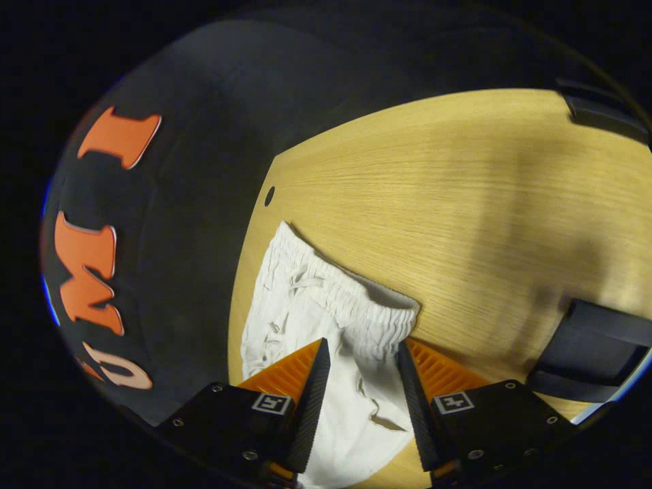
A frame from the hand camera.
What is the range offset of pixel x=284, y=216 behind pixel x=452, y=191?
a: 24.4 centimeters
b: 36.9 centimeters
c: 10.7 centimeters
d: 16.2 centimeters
a
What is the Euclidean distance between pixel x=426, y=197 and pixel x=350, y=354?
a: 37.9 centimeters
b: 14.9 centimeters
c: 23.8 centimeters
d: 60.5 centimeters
b
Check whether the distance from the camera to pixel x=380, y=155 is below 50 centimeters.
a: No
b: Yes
b
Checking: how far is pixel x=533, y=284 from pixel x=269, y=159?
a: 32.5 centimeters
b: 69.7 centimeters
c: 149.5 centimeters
b
